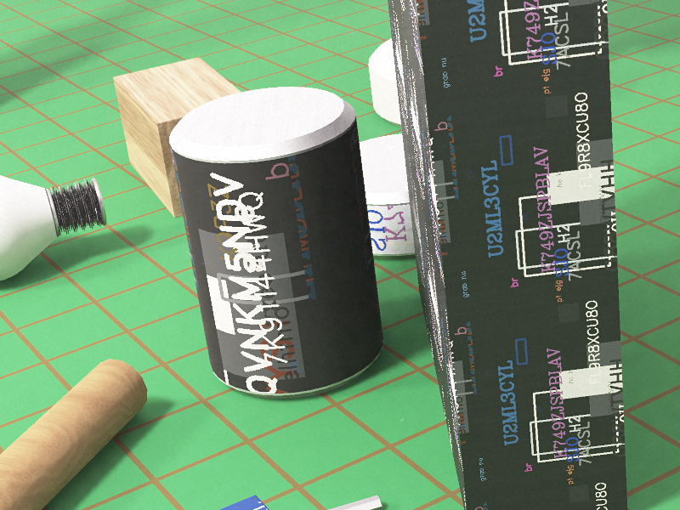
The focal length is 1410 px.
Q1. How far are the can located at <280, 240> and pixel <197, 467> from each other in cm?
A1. 9.1

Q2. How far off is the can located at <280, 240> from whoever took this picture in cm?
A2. 53.6

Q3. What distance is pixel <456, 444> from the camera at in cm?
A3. 48.7

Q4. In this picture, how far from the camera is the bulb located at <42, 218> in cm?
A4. 69.3

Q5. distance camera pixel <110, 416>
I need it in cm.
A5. 54.3

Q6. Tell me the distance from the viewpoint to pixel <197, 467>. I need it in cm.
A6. 53.3

